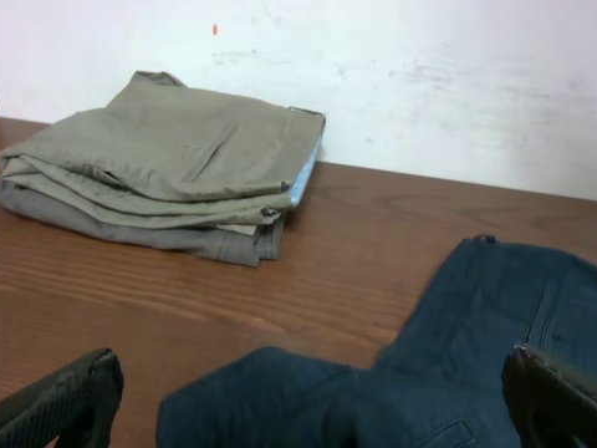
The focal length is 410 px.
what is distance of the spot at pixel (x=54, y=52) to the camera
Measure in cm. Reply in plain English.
The camera is separated from the spot at pixel (x=54, y=52) by 57.5 centimetres.

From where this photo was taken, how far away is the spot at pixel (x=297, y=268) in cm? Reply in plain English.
Relative to the camera, the spot at pixel (x=297, y=268) sits at a depth of 38.8 centimetres.

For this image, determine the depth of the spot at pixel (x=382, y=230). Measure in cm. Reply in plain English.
The distance between the lens and the spot at pixel (x=382, y=230) is 45.9 centimetres.

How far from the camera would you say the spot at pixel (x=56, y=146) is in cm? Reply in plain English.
The estimated depth of the spot at pixel (x=56, y=146) from the camera is 42.7 centimetres.

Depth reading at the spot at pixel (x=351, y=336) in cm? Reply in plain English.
The distance from the camera to the spot at pixel (x=351, y=336) is 32.0 centimetres.

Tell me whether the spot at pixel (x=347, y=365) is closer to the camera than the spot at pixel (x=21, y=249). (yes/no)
yes

